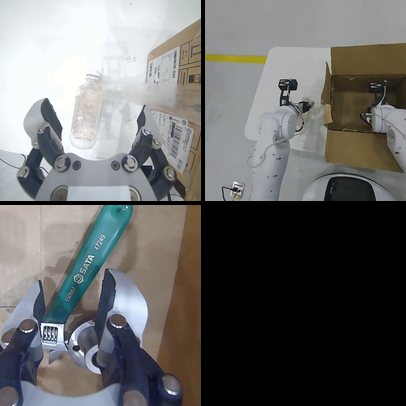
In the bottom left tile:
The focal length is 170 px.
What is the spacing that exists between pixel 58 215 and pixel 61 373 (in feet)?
0.489

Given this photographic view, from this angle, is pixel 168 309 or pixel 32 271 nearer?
pixel 32 271

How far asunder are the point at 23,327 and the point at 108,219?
0.293 feet

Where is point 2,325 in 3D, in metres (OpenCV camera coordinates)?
(-0.089, 0.019, 0.143)

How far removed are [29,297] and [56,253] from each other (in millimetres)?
43

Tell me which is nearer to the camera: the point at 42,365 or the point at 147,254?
the point at 147,254

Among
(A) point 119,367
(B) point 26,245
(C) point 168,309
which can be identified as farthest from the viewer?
(C) point 168,309

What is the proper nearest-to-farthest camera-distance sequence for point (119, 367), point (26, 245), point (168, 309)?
1. point (119, 367)
2. point (26, 245)
3. point (168, 309)

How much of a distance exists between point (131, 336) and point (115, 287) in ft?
0.107

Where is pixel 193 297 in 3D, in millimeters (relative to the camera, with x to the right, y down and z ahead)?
(65, -5, 130)

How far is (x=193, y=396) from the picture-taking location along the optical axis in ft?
0.431

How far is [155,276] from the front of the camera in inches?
5.83

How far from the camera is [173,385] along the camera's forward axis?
7.5 cm

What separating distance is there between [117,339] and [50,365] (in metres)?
0.109

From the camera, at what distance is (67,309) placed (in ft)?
0.450

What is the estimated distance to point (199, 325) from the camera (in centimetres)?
12.5

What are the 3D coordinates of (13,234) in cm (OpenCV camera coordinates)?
(-6.6, -5.3, 11.5)

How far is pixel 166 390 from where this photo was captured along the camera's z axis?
2.88 inches

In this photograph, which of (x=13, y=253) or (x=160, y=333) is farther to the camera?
(x=160, y=333)

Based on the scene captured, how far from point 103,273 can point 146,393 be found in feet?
0.304

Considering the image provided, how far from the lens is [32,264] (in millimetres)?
127

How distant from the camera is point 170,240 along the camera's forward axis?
0.140 m

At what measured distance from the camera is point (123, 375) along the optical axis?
0.239ft
